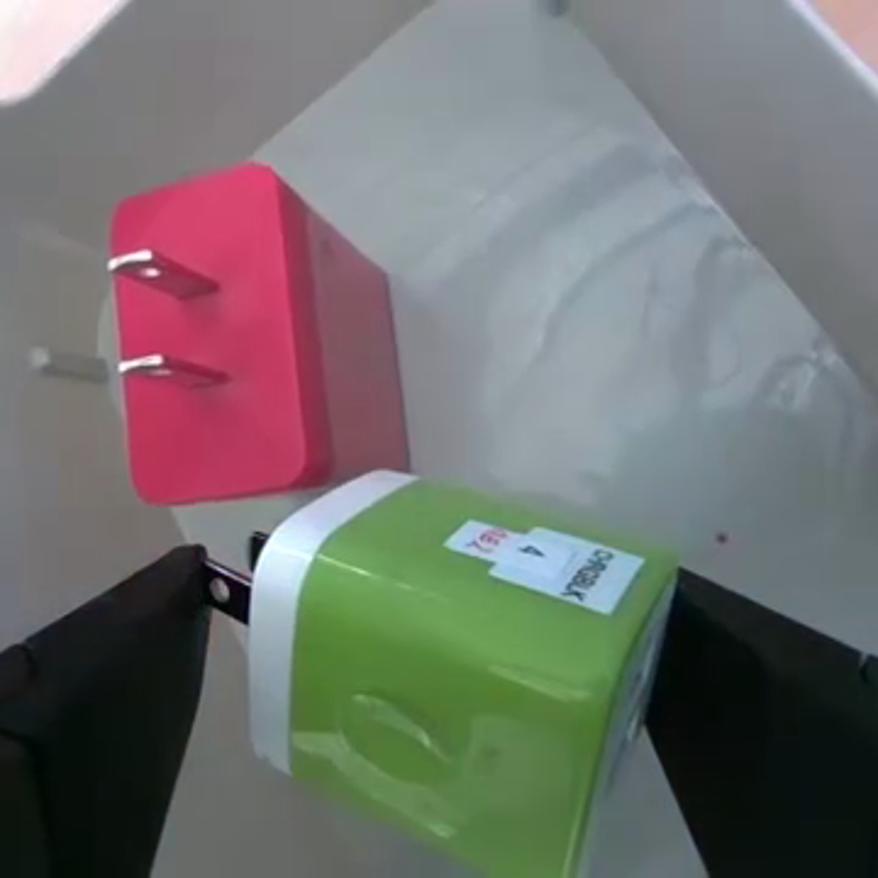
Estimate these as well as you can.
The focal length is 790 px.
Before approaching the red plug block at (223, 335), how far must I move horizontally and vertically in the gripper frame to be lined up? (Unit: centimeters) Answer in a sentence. The in-plane displacement from the gripper axis to the red plug block at (223, 335) amounts to 2.6 cm left and 3.2 cm up.
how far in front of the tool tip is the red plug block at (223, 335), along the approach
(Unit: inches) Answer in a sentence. In the gripper's forward direction, the gap from the tips to the red plug block at (223, 335) measures 0.5 in.
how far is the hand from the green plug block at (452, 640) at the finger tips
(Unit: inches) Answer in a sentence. The separation between the fingertips and the green plug block at (452, 640) measures 1.5 in.
